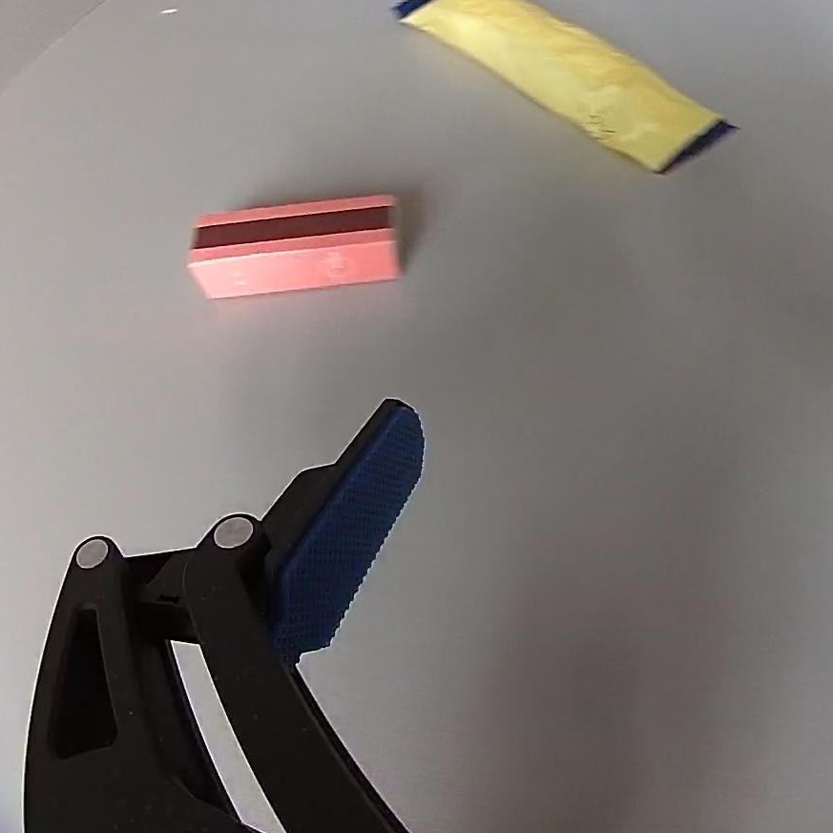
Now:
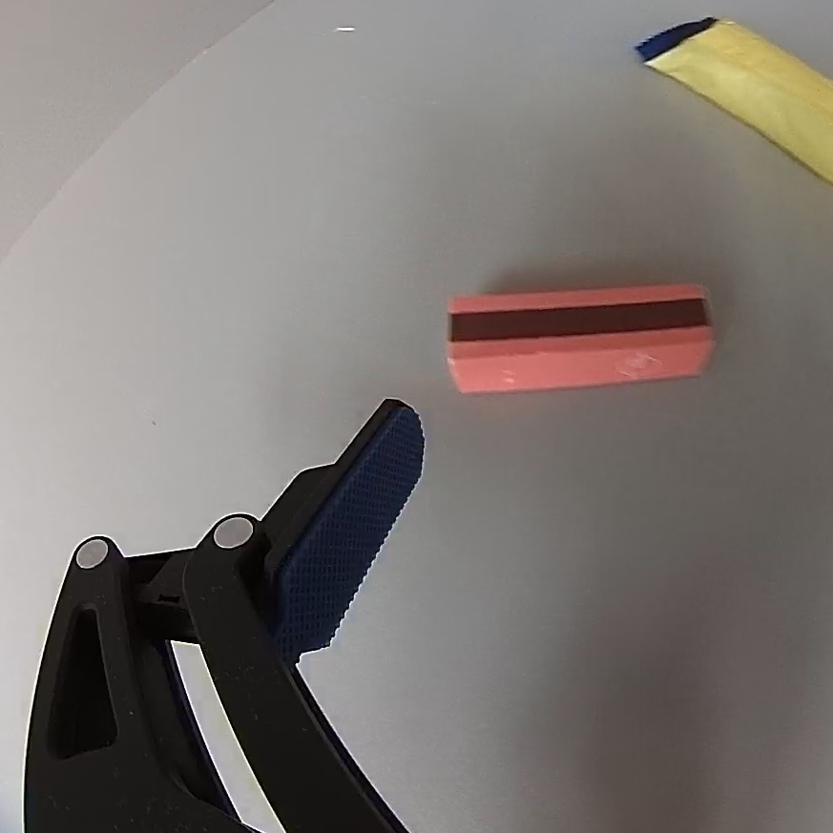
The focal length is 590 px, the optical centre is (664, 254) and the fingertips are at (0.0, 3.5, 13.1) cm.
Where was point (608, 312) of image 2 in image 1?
[308, 218]
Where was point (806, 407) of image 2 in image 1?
[491, 305]
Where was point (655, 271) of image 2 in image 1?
[373, 191]
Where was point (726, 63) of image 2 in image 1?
[464, 13]
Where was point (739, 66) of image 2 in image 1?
[474, 14]
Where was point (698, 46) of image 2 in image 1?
[445, 1]
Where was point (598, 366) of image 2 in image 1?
[305, 268]
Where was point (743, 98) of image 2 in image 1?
[477, 43]
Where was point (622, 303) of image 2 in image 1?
[321, 211]
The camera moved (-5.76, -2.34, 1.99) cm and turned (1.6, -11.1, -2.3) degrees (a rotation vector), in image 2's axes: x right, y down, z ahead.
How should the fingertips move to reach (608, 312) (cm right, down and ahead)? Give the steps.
In image 1: (308, 218)
Lens distortion: too large to triangulate
Estimated depth ≈ 14.5 cm
Right of the camera = (x - centre x) × depth / focal length = (608 - 664) × 14.5 / 590 = -1.4 cm
Down from the camera = (y - centre y) × depth / focal length = (312 - 254) × 14.5 / 590 = 1.4 cm
From the fingertips = (right, down, depth) - fingertips = (-1.4, 1.4, 14.5) - (0.0, 3.5, 13.1) = (-1.4, -2.1, 1.4) cm
Between the fingers? no
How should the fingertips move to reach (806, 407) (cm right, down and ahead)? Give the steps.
In image 1: (491, 305)
Lens distortion: small
Corrected for the turn = (491, 305) rotated by (-1.6, 11.1, 2.3) degrees = (607, 315)
Parallax in x = 607 - 806 = -199 px
Pixels from centre = 607 - 664 = -57 px
Depth = (focal length × move right - pixels from centre × move ahead) / parallax = (590 × (-5.76) - (-57) × 1.99) / (-199) = (-3398.4 - (-113.43)) / (-199) = -3284.97 / (-199) = 16.5 cm
Right of the camera ≈ 4.2 cm
Down from the camera ≈ 4.5 cm
From the fingertips = (right, down, depth) - fingertips = (4.2, 4.5, 16.5) - (0.0, 3.5, 13.1) = (4.2, 1.0, 3.4) cm
Between the fingers? no
